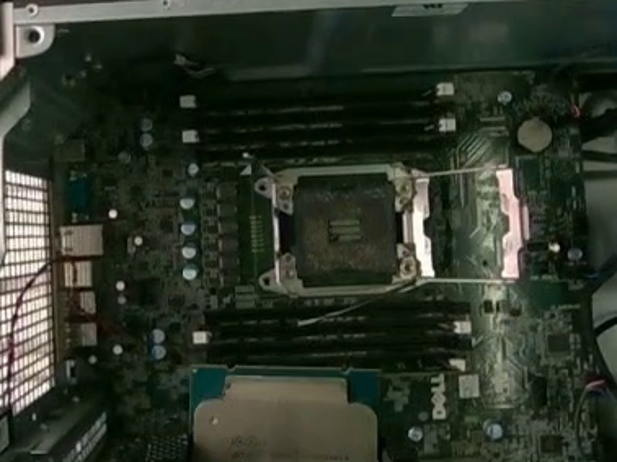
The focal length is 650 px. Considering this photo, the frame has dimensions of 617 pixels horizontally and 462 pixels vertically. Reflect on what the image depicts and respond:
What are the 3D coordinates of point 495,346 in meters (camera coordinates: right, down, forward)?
(0.108, 0.067, 0.393)

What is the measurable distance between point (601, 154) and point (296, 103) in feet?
0.62

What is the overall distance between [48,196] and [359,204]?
176 millimetres

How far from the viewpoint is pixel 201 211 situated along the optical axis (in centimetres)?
37.9

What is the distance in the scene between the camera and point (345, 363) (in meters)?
0.38

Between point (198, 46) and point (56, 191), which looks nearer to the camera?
point (198, 46)

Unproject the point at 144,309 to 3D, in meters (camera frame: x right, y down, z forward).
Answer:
(-0.097, 0.046, 0.377)

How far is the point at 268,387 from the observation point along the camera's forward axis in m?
0.16

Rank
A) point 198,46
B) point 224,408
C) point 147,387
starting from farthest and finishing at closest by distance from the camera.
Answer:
1. point 147,387
2. point 198,46
3. point 224,408

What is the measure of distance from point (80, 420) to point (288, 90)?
8.50 inches

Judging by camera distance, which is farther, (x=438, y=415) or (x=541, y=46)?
(x=438, y=415)

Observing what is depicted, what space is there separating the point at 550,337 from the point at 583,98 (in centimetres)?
14.9

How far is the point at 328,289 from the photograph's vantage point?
38.5cm

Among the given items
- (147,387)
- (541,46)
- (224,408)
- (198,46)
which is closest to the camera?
(224,408)

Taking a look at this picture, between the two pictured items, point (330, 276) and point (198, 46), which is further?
point (330, 276)

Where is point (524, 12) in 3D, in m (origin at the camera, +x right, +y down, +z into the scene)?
(0.086, -0.087, 0.263)

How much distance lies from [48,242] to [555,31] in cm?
27.2

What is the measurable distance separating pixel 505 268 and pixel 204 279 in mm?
166

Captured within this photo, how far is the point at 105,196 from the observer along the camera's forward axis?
374 mm

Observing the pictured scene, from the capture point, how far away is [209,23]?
251mm

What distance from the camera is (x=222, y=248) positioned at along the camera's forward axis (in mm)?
376

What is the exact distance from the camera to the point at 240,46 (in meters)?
0.30

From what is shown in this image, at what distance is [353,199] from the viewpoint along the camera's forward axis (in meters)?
0.39
